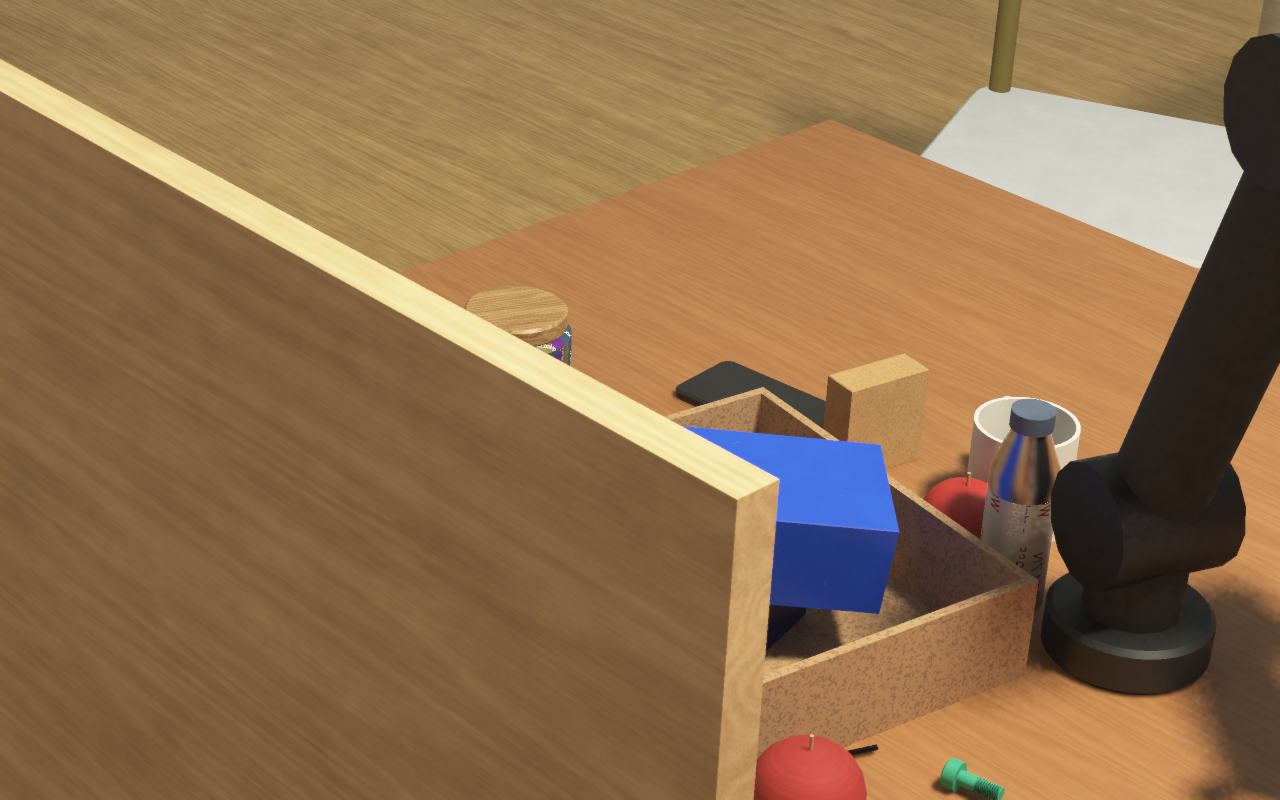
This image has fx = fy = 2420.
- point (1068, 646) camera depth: 1.60 m
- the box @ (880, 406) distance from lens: 1.80 m
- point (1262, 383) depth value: 1.46 m
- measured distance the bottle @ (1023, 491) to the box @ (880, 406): 0.20 m
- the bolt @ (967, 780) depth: 1.48 m
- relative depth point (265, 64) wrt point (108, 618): 3.18 m
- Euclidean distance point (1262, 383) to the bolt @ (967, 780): 0.30 m
